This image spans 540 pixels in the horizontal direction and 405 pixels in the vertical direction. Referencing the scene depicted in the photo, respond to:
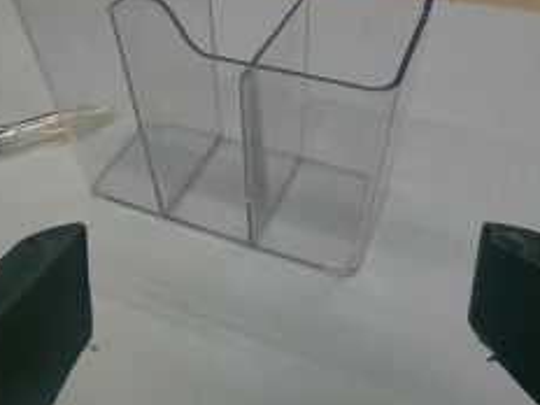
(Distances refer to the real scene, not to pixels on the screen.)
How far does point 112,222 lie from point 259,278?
71mm

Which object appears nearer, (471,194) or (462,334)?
(462,334)

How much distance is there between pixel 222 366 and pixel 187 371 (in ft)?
0.04

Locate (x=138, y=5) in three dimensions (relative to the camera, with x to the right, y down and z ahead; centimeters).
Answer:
(-3.8, -5.6, 14.3)

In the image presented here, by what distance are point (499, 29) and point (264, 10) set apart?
18.5 cm

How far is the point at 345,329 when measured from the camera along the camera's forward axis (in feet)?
0.60

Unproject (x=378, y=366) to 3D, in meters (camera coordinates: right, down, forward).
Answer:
(0.036, 0.056, 0.173)

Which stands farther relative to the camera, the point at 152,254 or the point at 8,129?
the point at 8,129

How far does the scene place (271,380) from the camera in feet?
0.56

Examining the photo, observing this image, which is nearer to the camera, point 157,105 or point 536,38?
point 157,105

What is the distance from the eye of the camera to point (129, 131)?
0.606 feet

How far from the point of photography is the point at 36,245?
0.269 ft

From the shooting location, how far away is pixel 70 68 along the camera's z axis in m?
0.17

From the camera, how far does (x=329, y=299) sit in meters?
0.19

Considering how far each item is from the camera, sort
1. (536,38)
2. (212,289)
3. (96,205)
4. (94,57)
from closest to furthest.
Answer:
(94,57) → (212,289) → (96,205) → (536,38)

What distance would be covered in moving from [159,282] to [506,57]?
234 mm

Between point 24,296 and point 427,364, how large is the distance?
14.3cm

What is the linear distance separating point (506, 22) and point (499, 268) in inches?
11.08

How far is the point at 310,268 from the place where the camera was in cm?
20.1

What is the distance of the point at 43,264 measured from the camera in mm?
76

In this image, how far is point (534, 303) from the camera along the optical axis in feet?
0.28

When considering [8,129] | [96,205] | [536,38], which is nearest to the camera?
[96,205]

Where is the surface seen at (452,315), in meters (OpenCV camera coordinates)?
(0.066, 0.041, 0.187)
